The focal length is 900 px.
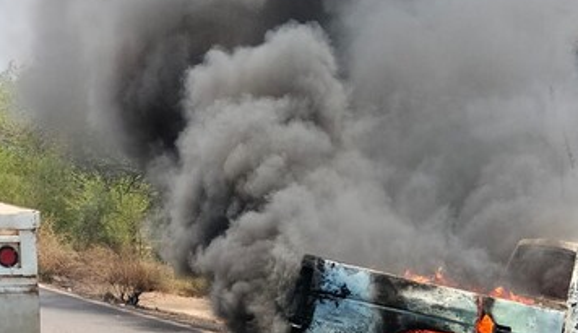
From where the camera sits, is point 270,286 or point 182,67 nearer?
point 270,286

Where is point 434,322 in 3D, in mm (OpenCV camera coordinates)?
(1000, 1073, 6119)

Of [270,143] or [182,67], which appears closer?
[270,143]

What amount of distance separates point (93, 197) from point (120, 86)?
8073 millimetres

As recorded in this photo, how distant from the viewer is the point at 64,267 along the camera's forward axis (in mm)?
16896

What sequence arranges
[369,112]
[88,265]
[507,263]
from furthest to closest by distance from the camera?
[88,265] > [369,112] > [507,263]

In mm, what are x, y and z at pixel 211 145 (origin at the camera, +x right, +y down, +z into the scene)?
(-681, -185, 7937)

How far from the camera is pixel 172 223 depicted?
8229mm

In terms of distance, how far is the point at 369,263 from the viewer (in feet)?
25.9

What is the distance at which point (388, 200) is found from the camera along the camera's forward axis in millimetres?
8738

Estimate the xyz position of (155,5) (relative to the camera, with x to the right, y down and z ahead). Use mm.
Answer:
(-1452, -1740, 9811)

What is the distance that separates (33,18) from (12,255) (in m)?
6.88

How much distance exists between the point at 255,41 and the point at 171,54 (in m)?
0.93

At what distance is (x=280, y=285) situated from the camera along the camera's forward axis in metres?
6.69

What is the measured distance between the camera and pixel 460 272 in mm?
8089

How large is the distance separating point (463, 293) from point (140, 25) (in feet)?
17.3

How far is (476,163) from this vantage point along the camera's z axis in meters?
9.71

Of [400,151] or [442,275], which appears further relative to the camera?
[400,151]

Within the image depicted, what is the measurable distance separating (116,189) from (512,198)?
10.2m

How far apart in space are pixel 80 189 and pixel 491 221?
477 inches

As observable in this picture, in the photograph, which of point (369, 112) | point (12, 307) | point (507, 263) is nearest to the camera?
point (12, 307)

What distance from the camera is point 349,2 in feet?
33.1

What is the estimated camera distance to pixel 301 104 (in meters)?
8.49
